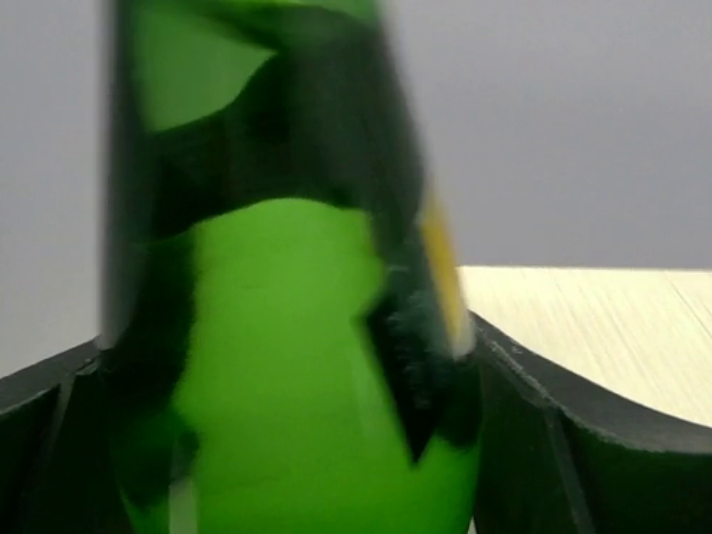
Looking through the camera, the spot at (429, 392) is about 8.8 cm away.
Measured from the camera, the spot at (99, 19) is 32.5 cm away.
The photo places the spot at (300, 184) at a depth of 8.1 cm.
As far as I can tell, the spot at (247, 243) is 8.0 cm from the camera.
The estimated depth of the spot at (695, 457) from the camera is 4.9 cm.
Of the spot at (256, 429) and the spot at (563, 0), the lower depth value goes to the spot at (256, 429).
